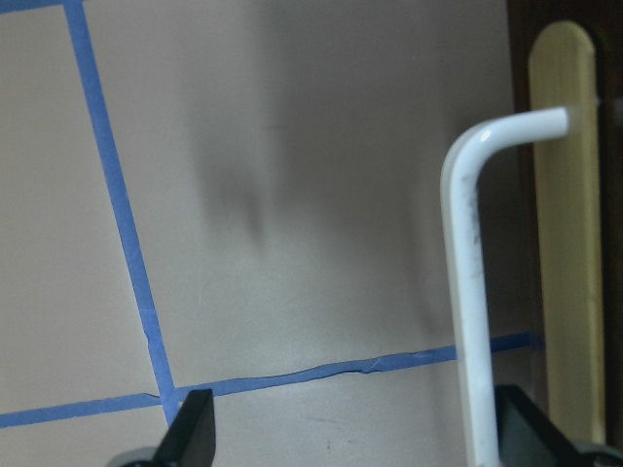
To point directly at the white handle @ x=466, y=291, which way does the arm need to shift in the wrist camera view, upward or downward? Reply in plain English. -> Nudge it up.
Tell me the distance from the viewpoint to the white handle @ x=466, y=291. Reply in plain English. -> Maybe 0.121 meters.
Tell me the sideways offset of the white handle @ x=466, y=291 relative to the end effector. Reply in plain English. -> 0.029 meters right, approximately.
